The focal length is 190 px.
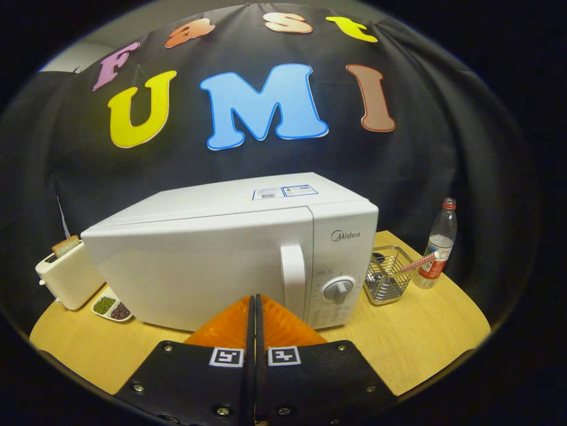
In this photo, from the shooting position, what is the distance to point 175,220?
18.4 cm

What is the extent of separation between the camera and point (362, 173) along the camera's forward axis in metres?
0.557

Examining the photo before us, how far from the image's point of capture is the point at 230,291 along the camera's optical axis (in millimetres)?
202

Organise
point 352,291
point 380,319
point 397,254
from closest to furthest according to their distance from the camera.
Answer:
point 352,291
point 380,319
point 397,254

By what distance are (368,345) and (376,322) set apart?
0.189ft

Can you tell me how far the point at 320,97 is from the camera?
46.6cm

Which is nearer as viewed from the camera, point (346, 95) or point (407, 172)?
point (346, 95)

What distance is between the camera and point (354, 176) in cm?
55.9

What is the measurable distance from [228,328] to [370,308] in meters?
0.321

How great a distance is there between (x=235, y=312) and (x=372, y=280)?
12.73 inches

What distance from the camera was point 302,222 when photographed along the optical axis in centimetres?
17.8

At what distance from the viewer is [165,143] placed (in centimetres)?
48.8

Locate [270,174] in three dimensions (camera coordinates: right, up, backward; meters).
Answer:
(-0.035, 0.129, -0.551)

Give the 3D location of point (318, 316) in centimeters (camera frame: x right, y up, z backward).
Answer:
(5.7, -17.2, -24.3)

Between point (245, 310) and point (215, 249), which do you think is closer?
point (245, 310)

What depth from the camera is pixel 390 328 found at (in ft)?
0.797

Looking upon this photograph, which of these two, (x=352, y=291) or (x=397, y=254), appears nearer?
(x=352, y=291)

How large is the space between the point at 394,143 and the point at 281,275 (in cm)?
60.0

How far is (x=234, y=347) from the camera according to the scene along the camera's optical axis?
0.071 metres

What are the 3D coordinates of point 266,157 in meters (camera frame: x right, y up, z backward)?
(-0.045, 0.182, -0.533)

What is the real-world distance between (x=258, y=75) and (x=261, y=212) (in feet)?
1.765

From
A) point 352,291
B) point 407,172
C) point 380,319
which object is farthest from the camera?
point 407,172

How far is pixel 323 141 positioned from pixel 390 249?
37.5 centimetres
